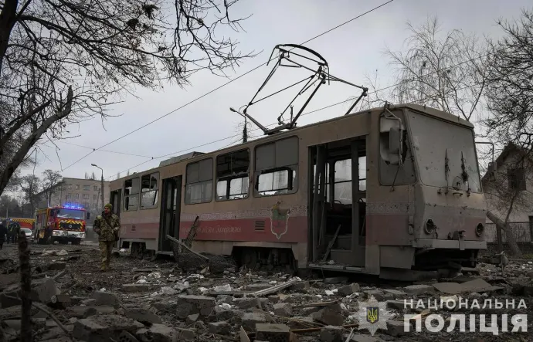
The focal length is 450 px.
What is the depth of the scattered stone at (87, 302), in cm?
565.2
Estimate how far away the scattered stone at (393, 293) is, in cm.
625.4
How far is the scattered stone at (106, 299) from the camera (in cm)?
568.8
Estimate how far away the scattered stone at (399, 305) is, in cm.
562.1
